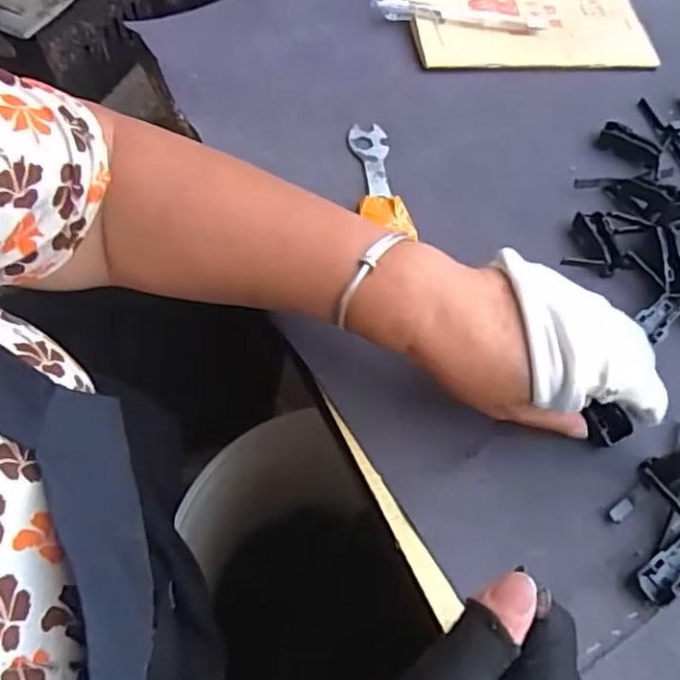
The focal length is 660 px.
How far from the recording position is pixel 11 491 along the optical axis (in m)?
0.269

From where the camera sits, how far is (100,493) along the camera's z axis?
12.29 inches

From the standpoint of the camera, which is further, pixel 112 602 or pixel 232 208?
pixel 232 208

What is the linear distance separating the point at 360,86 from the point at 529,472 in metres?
0.317

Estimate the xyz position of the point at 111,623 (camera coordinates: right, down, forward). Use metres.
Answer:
(-0.093, 0.115, 0.275)

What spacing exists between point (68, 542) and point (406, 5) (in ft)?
1.573

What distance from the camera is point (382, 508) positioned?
0.359 metres

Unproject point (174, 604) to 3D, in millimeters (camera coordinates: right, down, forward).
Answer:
(-104, 167, 425)

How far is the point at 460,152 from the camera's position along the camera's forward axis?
48.8 centimetres

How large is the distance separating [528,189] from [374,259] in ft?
0.689

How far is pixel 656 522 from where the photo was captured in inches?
14.28

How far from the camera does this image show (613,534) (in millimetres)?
359

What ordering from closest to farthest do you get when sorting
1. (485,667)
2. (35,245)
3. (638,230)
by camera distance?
(485,667) < (35,245) < (638,230)

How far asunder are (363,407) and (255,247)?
0.399 feet

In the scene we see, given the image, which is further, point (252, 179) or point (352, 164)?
point (352, 164)

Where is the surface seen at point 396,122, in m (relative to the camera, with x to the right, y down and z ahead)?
(0.043, -0.165, 0.497)

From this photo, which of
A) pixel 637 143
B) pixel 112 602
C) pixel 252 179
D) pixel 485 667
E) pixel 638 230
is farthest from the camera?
pixel 637 143

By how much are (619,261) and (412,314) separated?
0.200 m

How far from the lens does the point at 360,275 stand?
0.325 m

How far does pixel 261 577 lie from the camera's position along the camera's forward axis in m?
0.726

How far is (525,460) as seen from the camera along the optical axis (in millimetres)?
379

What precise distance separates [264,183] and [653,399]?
0.230m

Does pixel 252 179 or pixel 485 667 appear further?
pixel 252 179
